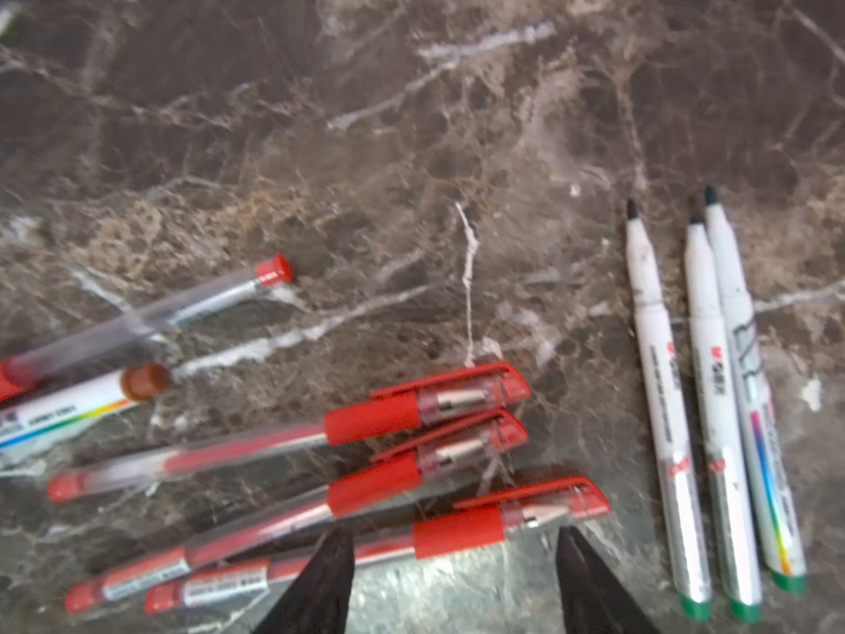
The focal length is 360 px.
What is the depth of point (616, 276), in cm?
12.5
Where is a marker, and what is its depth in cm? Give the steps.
Pixel: (768, 478)
Edge pixels: (710, 187), (790, 591)
Span in pixels = sqrt((790 - 710)^2 + (591 - 187)^2) = 412 px
Actual span ≈ 13.4 cm
Distance from the camera = focal length * actual span / span in pixels = 360 * 13.4 / 412 = 11.7 cm
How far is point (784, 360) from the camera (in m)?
0.13
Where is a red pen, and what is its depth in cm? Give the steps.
Pixel: (475, 439)
Edge pixels: (66, 602), (518, 421)
Span in pixels = sqrt((518 - 66)^2 + (602 - 421)^2) = 487 px
Actual span ≈ 15.4 cm
Distance from the camera = focal length * actual span / span in pixels = 360 * 15.4 / 487 = 11.4 cm
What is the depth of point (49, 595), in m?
0.12
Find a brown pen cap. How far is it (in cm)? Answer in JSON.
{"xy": [144, 379], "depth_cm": 10.7}
